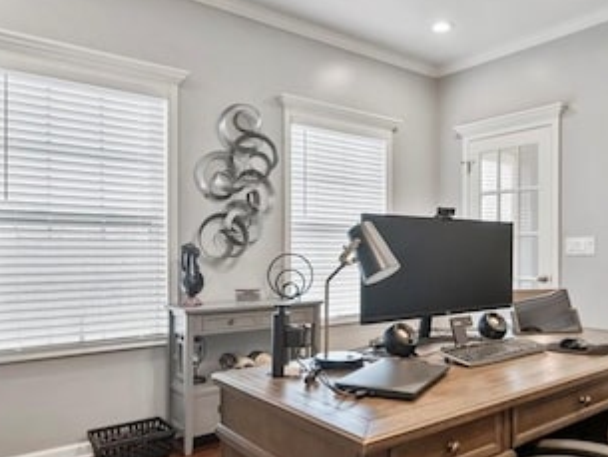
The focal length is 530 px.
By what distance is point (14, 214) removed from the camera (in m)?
3.08

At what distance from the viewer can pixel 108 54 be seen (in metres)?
3.34

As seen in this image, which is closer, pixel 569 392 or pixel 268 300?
pixel 569 392

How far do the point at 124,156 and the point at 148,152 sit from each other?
5.8 inches

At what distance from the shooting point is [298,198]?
413 centimetres

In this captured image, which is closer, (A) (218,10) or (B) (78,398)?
(B) (78,398)

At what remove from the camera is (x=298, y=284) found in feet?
13.3

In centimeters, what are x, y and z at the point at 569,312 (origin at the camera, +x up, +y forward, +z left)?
(-37, 217, -117)

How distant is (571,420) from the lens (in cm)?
148

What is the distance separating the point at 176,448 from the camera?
325 centimetres

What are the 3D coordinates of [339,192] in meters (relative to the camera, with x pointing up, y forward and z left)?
(0.29, 4.36, -0.32)

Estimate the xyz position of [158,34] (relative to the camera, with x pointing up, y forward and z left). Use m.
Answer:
(1.21, 3.56, 0.88)

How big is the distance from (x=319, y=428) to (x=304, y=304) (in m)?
2.45

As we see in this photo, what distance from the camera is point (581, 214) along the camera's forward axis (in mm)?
3702

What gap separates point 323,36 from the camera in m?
4.23

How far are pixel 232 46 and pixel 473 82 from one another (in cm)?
215

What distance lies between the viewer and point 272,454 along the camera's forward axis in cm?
140

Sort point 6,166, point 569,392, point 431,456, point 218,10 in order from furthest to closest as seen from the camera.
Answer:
point 218,10 → point 6,166 → point 569,392 → point 431,456

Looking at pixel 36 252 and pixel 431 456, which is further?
pixel 36 252

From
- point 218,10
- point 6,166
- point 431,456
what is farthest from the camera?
point 218,10

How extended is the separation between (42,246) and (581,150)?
3.58m

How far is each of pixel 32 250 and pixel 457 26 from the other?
10.6ft

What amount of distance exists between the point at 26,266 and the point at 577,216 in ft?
11.7
